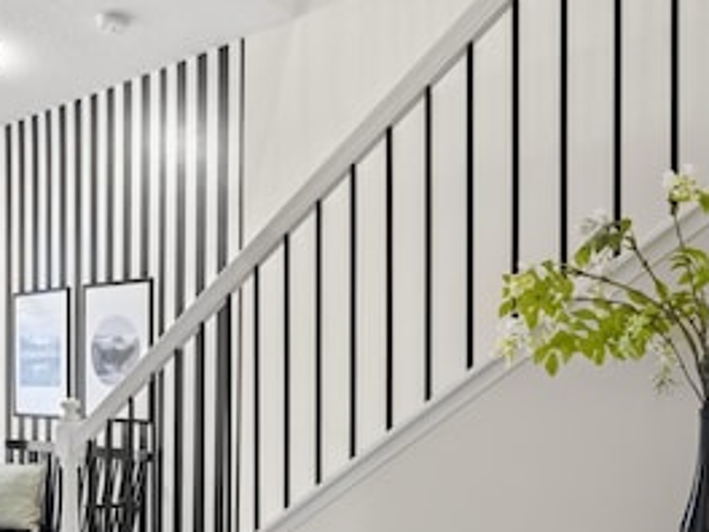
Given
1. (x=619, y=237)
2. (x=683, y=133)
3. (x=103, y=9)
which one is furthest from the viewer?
(x=103, y=9)

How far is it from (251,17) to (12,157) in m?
1.95

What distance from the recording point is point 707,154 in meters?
2.50

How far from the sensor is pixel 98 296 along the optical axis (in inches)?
160

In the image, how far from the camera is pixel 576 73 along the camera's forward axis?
2761 mm

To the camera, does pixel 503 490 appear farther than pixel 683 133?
No

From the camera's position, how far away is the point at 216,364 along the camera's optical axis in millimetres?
3581

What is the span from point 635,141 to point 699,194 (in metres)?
1.19

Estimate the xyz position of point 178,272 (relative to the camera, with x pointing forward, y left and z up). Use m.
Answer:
(3.80, 0.87, -0.04)

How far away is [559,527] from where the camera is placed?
5.41 ft

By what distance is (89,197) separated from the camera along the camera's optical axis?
4.19 m

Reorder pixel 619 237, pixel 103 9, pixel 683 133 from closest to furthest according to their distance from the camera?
pixel 619 237
pixel 683 133
pixel 103 9

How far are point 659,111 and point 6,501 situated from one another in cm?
338

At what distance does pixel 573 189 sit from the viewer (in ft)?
8.88

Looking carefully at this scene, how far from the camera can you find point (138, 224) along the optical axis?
398 centimetres

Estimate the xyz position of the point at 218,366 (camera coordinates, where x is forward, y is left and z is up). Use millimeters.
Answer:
(3400, 603, -448)

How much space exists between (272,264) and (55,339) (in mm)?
1651

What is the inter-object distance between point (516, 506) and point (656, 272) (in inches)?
21.2

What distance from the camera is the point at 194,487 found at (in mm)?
3509

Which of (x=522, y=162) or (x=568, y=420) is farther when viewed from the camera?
(x=522, y=162)

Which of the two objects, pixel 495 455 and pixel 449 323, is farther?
pixel 449 323

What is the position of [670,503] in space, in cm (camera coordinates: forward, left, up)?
(157, -59, -46)

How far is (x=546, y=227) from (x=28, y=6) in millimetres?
2164
